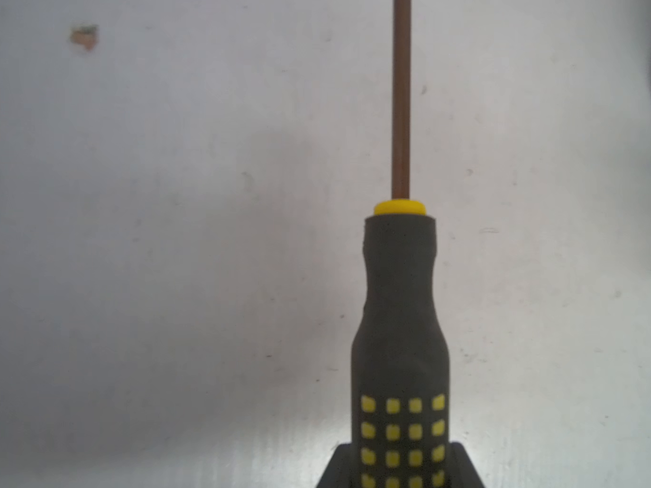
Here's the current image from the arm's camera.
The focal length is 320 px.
What's the as-the-crow-flies distance from the screwdriver at (399, 311) to the point at (459, 449)? Reply in plain English.
The 3D distance between the screwdriver at (399, 311) and the point at (459, 449) comes to 4.0 centimeters.

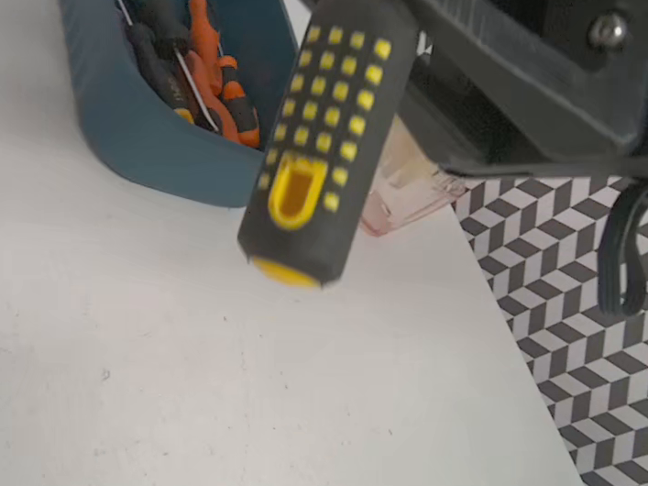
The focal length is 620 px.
What's the as-the-crow-flies distance from the point at (228, 120) to the storage box at (87, 8)? Reply in plain English.
The 3D distance between the point at (228, 120) and the storage box at (87, 8) comes to 12.3 centimeters.

